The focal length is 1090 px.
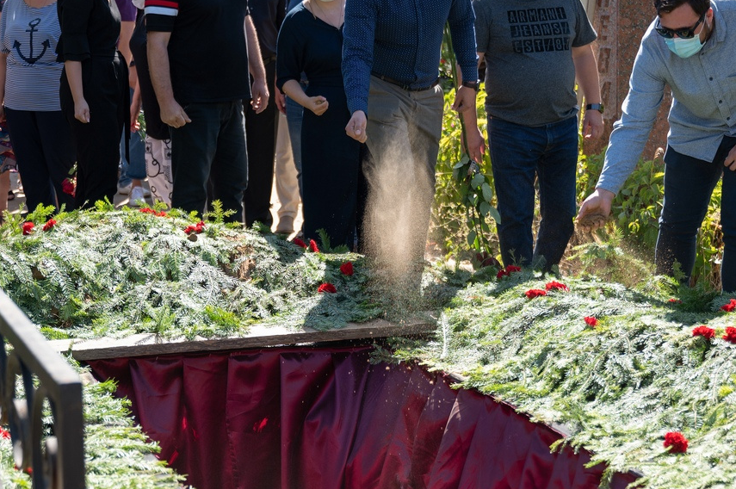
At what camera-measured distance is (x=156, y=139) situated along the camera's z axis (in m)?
6.11

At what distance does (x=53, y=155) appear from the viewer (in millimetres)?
6237

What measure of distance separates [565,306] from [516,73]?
5.08 feet

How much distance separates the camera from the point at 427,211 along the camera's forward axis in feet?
17.4

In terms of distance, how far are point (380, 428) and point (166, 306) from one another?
0.99 metres

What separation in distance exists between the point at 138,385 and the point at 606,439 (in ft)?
5.88

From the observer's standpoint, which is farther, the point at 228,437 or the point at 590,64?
the point at 590,64

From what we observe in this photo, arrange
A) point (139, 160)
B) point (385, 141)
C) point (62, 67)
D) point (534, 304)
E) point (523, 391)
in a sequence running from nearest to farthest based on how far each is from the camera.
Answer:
1. point (523, 391)
2. point (534, 304)
3. point (385, 141)
4. point (62, 67)
5. point (139, 160)

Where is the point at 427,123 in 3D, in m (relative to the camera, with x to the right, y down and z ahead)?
(0.28, -0.58, 5.23)

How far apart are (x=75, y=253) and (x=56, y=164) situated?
6.10 feet

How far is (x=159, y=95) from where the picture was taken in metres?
5.42

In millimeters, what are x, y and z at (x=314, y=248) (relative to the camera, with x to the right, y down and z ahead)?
(-247, 18, 5059)

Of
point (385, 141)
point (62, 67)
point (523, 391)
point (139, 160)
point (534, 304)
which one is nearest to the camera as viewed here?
point (523, 391)

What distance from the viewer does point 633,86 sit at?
188 inches

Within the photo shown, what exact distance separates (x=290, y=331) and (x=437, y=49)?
1695mm

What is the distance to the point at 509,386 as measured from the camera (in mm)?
3585

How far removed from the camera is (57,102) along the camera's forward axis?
243 inches

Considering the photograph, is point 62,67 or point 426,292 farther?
point 62,67

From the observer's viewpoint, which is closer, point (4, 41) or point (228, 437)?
point (228, 437)

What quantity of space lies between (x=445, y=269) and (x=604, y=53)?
118 inches

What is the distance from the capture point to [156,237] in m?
4.78

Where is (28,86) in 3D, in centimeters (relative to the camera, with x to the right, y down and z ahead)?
(-192, -90, 615)

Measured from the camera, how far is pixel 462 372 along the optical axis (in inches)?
149
